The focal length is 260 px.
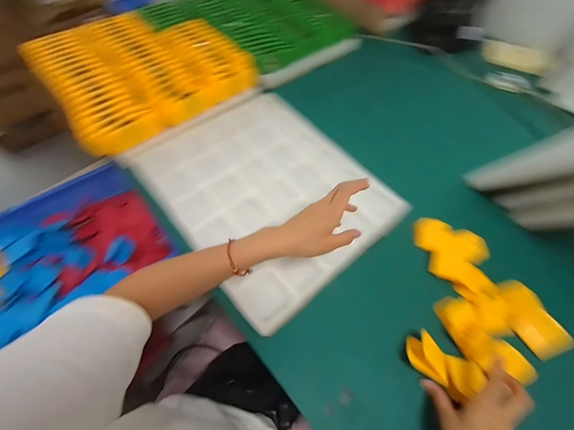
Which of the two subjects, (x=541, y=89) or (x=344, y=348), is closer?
(x=344, y=348)

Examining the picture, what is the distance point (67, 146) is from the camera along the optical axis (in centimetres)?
163.7

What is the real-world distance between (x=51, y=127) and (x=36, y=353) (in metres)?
1.895

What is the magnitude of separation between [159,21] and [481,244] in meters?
0.919

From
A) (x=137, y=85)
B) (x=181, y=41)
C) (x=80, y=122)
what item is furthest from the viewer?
(x=181, y=41)

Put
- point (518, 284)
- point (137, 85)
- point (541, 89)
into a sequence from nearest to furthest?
point (518, 284) < point (137, 85) < point (541, 89)

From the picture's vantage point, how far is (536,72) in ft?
2.413

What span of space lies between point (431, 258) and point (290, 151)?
1.131 feet

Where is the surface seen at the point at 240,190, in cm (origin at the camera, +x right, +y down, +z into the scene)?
(-9.0, -4.7, 49.6)

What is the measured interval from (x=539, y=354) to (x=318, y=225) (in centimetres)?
40.1

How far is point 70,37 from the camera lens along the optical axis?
604 mm

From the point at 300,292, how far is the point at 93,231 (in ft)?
1.533

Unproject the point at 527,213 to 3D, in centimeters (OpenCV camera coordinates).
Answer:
(46.7, -0.3, 49.5)

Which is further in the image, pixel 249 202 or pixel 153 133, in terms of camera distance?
pixel 153 133

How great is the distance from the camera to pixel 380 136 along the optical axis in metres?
0.639

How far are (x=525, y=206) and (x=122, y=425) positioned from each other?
67.8 cm

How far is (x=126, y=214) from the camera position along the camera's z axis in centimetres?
56.4

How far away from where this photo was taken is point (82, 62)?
1.869ft

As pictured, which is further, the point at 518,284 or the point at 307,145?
the point at 307,145

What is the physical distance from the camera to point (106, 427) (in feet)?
0.593

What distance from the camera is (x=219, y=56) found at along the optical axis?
0.622m

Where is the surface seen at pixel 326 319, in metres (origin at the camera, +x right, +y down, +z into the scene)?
(0.069, 0.185, 0.451)

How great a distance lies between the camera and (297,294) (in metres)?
0.399
